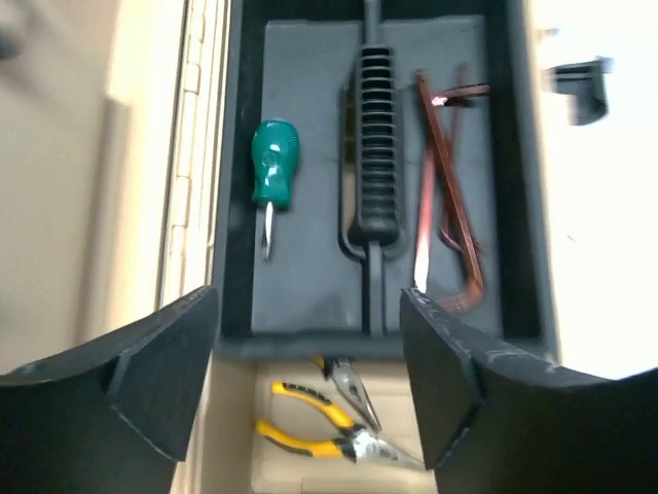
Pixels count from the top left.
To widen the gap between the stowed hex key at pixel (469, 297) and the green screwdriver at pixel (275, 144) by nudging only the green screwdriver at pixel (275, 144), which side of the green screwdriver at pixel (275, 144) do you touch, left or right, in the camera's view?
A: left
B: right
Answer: B: right
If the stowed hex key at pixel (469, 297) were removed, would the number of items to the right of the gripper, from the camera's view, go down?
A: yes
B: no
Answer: A: yes
